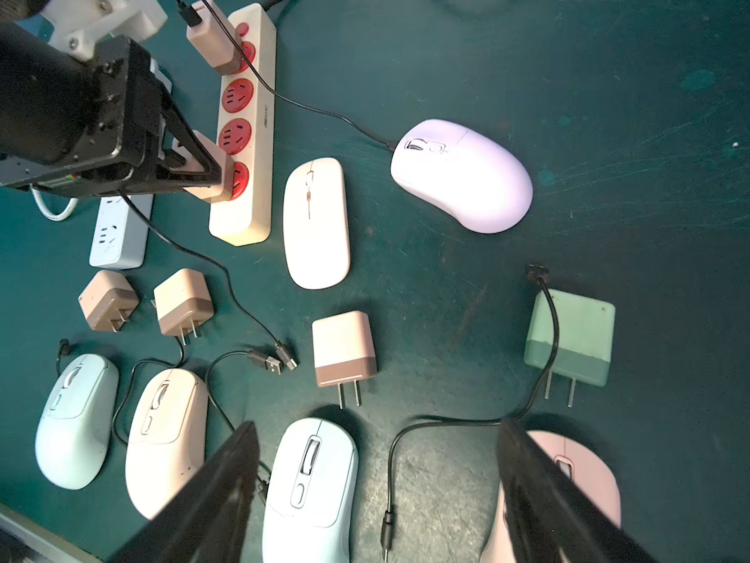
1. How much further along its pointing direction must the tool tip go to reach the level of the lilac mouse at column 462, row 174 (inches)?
7
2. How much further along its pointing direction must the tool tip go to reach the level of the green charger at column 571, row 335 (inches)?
4
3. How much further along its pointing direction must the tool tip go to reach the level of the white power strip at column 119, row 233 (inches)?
10
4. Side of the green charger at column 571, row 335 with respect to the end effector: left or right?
right
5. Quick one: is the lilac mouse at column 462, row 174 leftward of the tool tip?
no
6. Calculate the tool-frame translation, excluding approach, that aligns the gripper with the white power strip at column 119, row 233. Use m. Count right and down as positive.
(-0.26, 0.03)
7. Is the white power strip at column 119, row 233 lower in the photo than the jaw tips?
no
